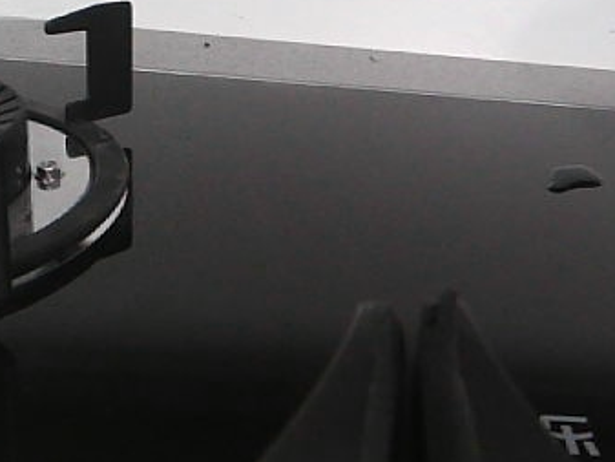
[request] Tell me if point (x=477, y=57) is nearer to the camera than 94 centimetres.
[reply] yes
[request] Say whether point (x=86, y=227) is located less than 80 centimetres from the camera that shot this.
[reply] yes
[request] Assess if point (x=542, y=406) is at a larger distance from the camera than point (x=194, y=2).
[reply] no
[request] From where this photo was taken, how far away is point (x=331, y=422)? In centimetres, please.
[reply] Close to 8.3 centimetres.
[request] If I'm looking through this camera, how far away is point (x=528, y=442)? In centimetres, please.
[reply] 8.3 centimetres.
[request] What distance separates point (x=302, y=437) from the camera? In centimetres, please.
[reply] 8.0 centimetres.
